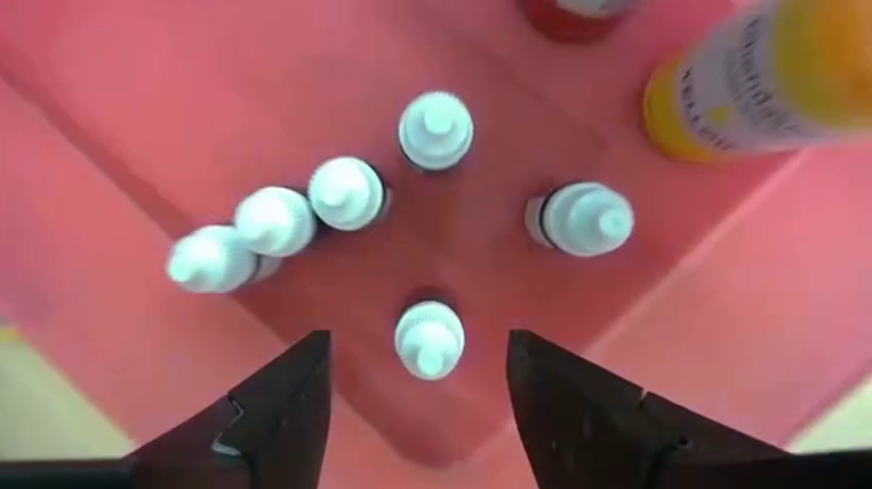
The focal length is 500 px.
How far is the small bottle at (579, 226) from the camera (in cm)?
12.0
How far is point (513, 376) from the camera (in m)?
0.10
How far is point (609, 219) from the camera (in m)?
0.11
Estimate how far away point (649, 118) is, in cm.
14.1
